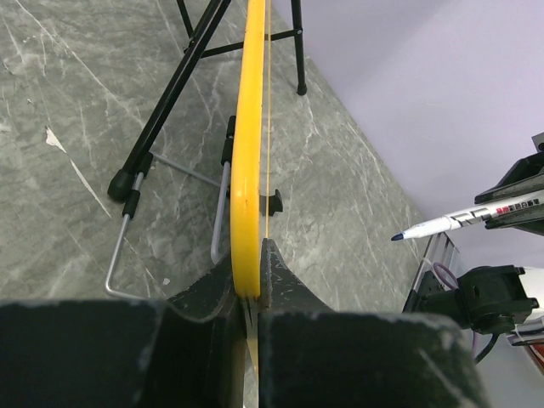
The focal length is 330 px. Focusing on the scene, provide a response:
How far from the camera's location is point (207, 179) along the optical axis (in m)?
0.384

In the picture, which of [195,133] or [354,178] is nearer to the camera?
[195,133]

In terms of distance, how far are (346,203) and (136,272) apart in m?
0.373

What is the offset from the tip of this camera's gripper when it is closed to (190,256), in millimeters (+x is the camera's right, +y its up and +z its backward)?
(-73, -32, -180)

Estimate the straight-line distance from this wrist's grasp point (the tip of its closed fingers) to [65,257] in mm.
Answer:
191

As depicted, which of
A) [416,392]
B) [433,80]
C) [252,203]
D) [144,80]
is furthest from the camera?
[433,80]

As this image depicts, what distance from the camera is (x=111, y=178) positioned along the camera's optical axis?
0.312 m

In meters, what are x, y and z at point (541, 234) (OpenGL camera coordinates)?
(0.181, -0.019, -0.219)

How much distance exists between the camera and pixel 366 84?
741 mm

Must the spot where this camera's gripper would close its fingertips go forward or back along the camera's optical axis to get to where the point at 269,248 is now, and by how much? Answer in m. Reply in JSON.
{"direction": "back", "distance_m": 0.022}

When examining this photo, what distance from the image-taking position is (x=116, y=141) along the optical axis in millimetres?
333

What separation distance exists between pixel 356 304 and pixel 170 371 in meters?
0.455

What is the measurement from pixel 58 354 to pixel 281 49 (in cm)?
72.6

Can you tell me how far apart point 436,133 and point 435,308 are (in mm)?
373

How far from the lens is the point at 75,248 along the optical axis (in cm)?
26.5

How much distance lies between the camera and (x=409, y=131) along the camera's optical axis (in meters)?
0.729

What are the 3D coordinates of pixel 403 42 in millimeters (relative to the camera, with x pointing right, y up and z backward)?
(271, 336, -674)

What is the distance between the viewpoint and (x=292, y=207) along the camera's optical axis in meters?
0.466

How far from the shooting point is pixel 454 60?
640 millimetres

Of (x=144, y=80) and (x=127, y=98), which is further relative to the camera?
(x=144, y=80)

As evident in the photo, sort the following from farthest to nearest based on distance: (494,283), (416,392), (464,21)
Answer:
1. (464,21)
2. (494,283)
3. (416,392)

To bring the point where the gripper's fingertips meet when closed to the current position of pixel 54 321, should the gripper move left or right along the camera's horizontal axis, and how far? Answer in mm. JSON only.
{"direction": "left", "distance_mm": 16}

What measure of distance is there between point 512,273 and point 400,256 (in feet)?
0.573

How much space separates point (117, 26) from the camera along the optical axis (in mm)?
406

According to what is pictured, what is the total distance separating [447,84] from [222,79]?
0.461 meters

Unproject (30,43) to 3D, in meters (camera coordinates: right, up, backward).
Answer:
(-0.235, 0.158, -0.321)

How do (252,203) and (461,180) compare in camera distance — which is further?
(461,180)
